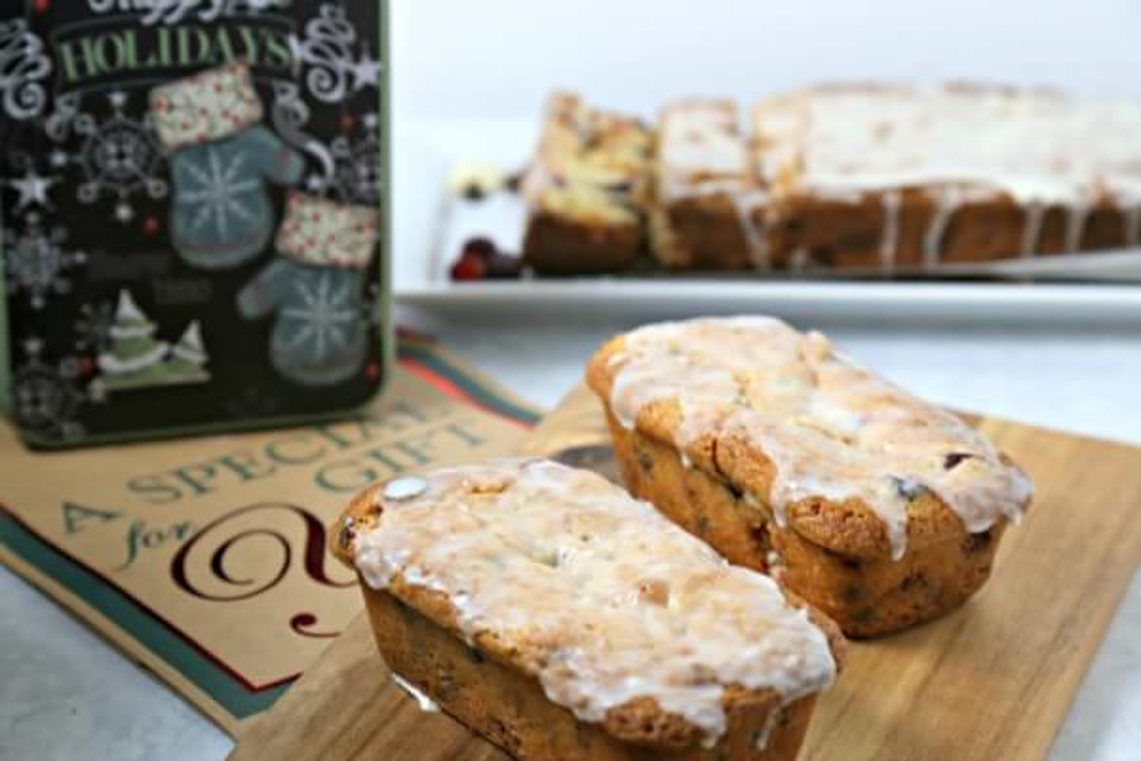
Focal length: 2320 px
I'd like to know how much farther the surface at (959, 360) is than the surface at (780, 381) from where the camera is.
Around 0.181 meters.
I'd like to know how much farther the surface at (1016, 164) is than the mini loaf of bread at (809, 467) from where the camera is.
Around 0.306 meters.
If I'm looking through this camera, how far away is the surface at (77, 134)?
Around 0.708 meters.
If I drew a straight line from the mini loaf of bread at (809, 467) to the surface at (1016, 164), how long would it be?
Around 0.345 meters.
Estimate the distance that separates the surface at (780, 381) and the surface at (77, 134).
Around 0.227 meters.
